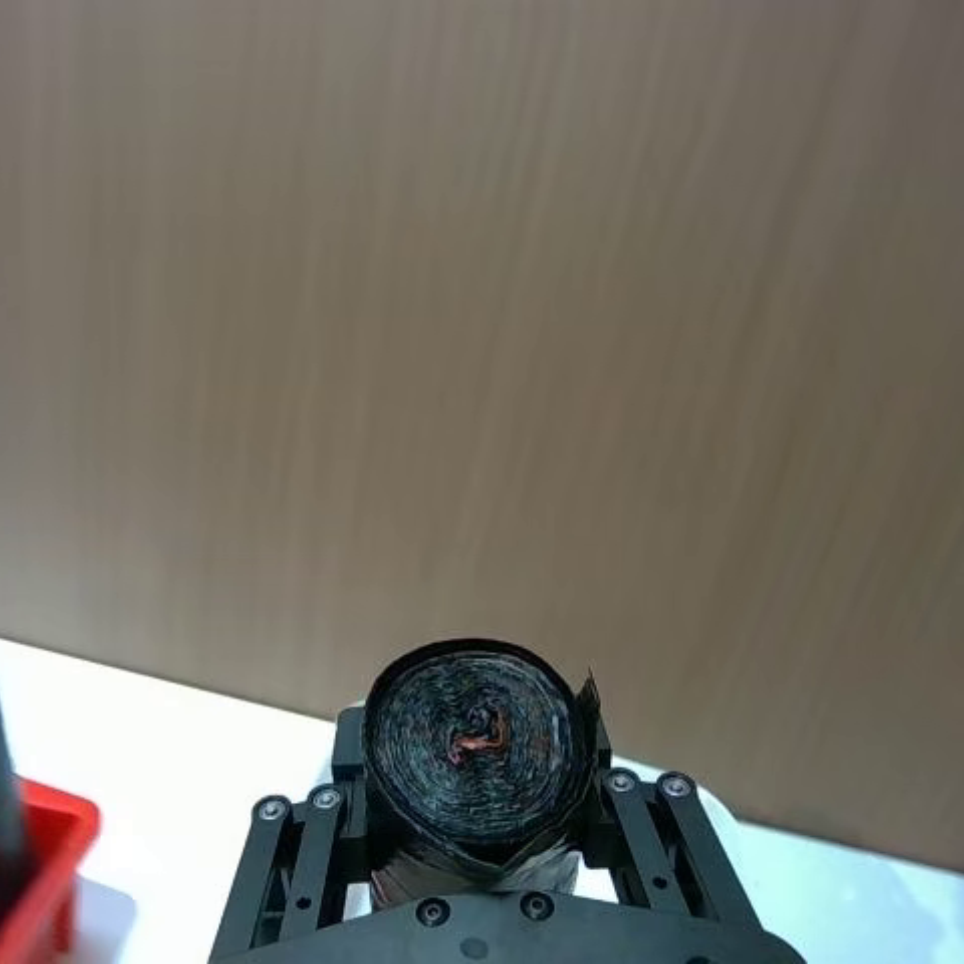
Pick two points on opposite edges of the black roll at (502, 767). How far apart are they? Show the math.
Actual size ≈ 3.8 cm
Endpoints: (367, 776), (596, 762)
Size in the image = √((596 − 367)² + (776 − 762)²) = 229 px
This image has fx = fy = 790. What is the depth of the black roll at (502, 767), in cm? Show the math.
Distance from the camera = focal length × actual size ÷ size in the image = 790 × 3.8 ÷ 229 = 13.1 cm
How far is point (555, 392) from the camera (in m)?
0.44
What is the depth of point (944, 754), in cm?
49.5
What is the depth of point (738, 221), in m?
0.40
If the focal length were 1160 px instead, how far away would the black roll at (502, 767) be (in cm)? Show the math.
Distance from the camera = focal length × actual size ÷ size in the image = 1160 × 3.8 ÷ 229 = 19.2 cm
